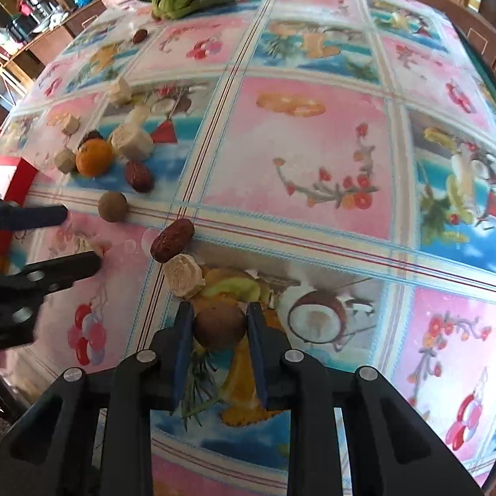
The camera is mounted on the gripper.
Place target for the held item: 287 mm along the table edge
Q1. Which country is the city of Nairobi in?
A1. Nairobi is in Kenya.

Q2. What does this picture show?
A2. A black gripper is holding a round brown object over a table with a colourful printed cloth, with dates, an orange fruit and pale chunks scattered nearby.

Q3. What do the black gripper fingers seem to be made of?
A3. They seem to be made of black plastic with metal screws.

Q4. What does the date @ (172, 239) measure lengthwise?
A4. Maybe 1.2 inches.

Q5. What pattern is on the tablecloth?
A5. It has a grid of striped bands with printed fruit and berry pictures in the squares.

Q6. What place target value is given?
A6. 287 mm

